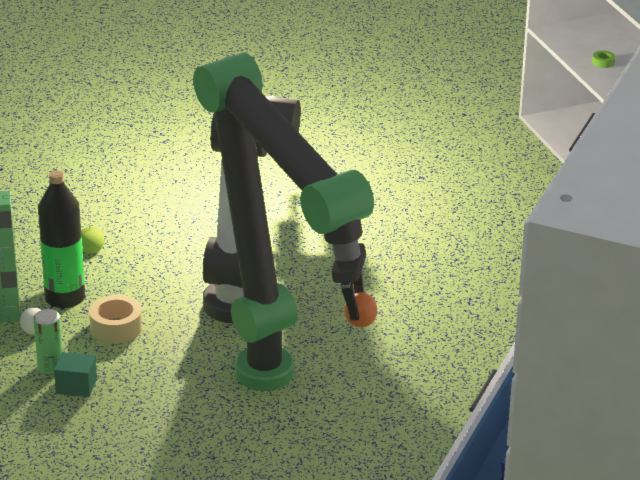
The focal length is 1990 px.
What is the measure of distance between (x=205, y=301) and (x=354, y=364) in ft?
1.198

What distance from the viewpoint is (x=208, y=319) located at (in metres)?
4.264

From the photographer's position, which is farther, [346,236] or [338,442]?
[338,442]

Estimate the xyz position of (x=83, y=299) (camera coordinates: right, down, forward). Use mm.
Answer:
(-512, 129, 4317)

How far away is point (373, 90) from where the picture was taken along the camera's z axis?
512.4 centimetres

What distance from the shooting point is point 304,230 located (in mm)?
4563

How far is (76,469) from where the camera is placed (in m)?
3.840

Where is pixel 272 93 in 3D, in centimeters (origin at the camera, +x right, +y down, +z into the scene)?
(-12.2, -37.5, 510.5)

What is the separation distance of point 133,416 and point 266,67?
4.915 ft

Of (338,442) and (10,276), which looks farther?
(10,276)

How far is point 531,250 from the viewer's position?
315.8cm

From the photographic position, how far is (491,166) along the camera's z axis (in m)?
4.811

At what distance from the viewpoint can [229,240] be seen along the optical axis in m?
4.192

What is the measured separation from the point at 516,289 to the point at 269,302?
0.664 meters

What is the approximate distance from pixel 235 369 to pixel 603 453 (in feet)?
3.316

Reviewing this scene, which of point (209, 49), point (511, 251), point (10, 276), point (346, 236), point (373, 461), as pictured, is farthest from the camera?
point (209, 49)

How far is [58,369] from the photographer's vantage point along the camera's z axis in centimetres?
400.7
